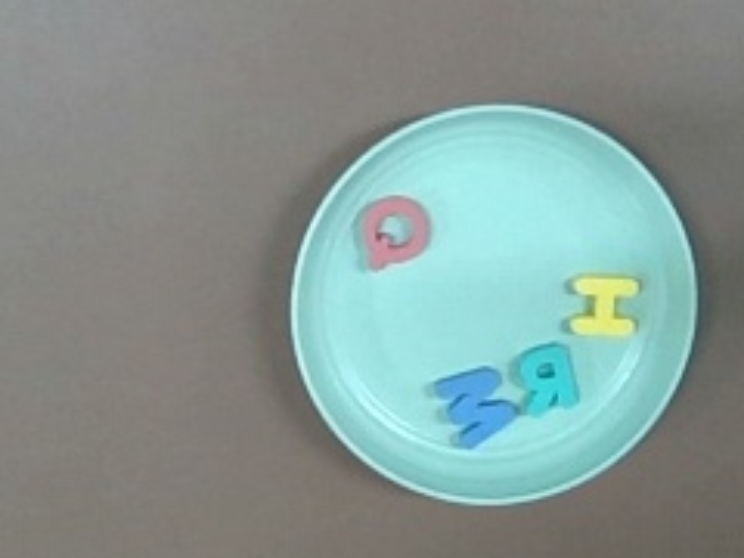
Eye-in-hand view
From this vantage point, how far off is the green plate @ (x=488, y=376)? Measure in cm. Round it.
From the lens, the green plate @ (x=488, y=376) is about 61cm away.

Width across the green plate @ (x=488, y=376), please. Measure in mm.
The green plate @ (x=488, y=376) has a width of 198mm.

